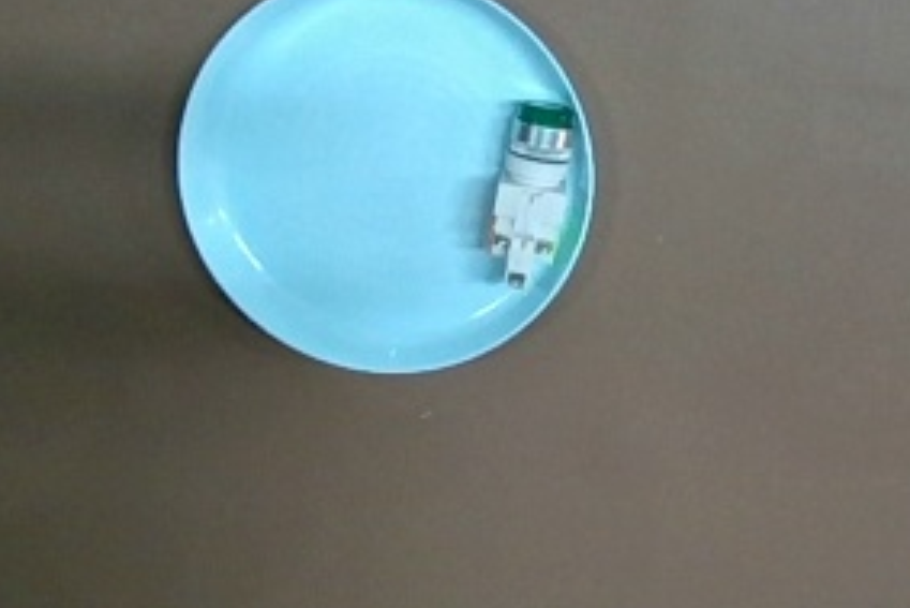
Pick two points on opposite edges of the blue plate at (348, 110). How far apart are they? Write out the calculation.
Real size ≈ 18.3 cm
Edge pixels: (201, 78), (569, 262)
Apparent size = √((569 − 201)² + (262 − 78)²) = 411 px
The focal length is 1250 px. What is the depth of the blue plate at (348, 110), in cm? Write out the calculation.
Depth = focal length × real size ÷ apparent size = 1250 × 18.3 ÷ 411 = 55.7 cm
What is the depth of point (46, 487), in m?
0.605
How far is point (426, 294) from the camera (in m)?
0.581
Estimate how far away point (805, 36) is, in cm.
56.0
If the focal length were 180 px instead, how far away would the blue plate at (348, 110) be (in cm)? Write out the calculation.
Depth = focal length × real size ÷ apparent size = 180 × 18.3 ÷ 411 = 8.0 cm
